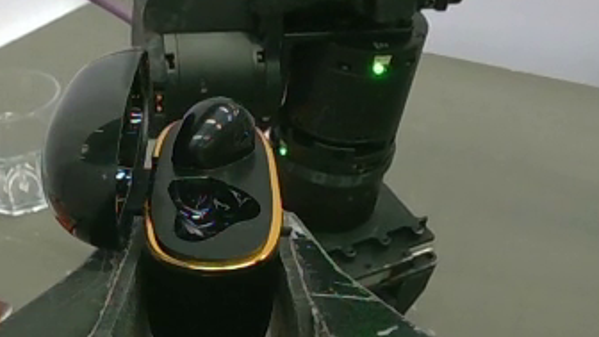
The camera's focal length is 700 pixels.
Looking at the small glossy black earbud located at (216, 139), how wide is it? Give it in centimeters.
The estimated width of the small glossy black earbud located at (216, 139) is 1.4 cm.
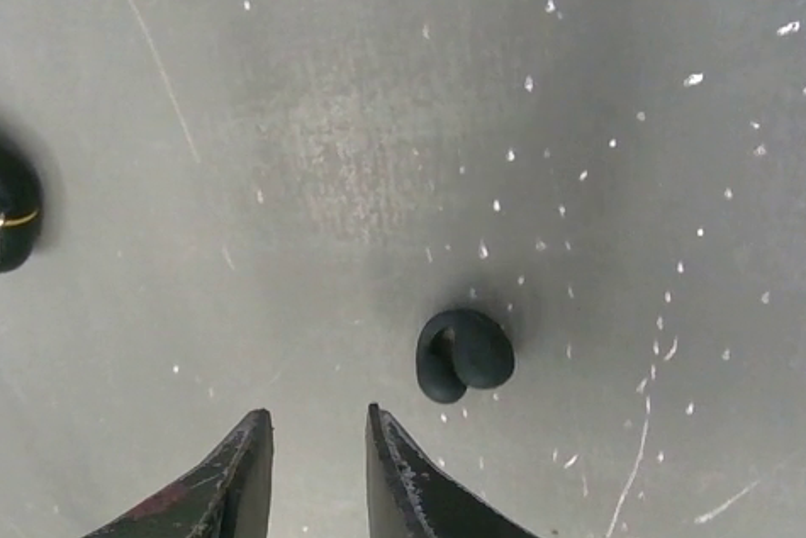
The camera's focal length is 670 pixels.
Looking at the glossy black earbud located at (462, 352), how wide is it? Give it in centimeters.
The estimated width of the glossy black earbud located at (462, 352) is 2.5 cm.
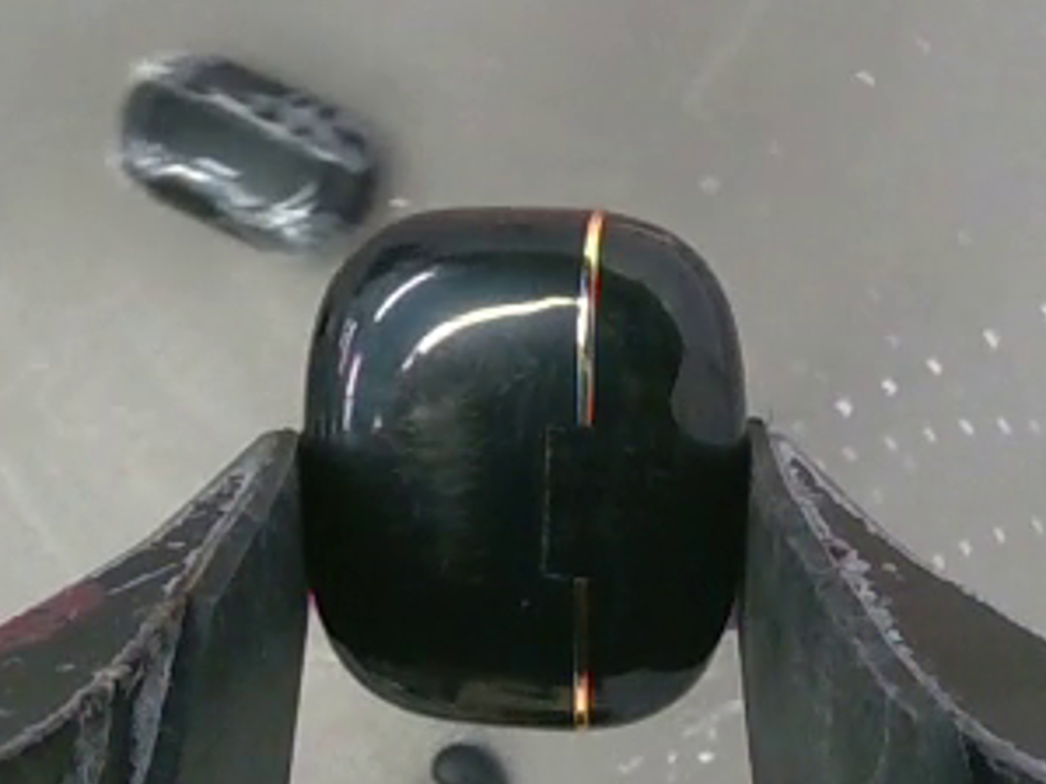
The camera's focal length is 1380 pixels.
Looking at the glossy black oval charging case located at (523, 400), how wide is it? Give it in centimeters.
The estimated width of the glossy black oval charging case located at (523, 400) is 4.4 cm.
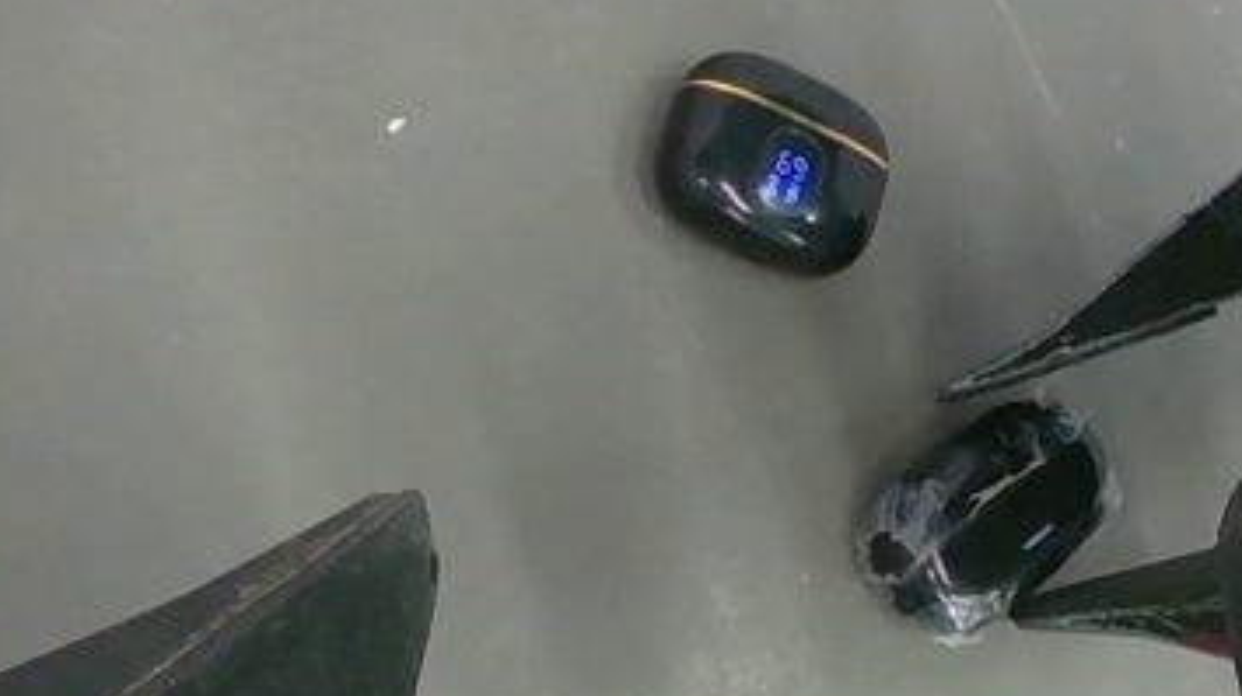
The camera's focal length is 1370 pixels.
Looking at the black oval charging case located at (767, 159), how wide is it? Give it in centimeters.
The estimated width of the black oval charging case located at (767, 159) is 5.2 cm.
